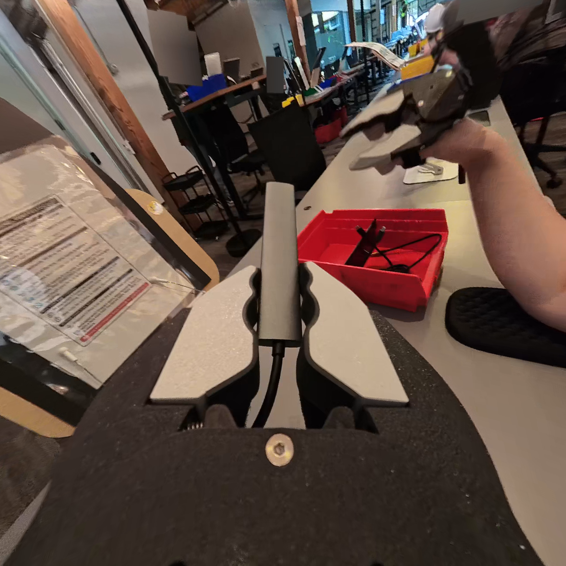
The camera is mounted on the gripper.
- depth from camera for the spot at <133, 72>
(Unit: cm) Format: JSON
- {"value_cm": 410.0}
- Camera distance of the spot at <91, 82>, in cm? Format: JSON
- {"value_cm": 217.6}
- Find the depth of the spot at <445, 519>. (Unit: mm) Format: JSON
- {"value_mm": 41}
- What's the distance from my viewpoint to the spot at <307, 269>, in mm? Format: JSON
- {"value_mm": 120}
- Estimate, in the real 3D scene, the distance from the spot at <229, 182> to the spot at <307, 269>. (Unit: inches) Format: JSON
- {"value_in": 109.0}
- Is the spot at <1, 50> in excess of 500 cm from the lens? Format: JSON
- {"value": false}
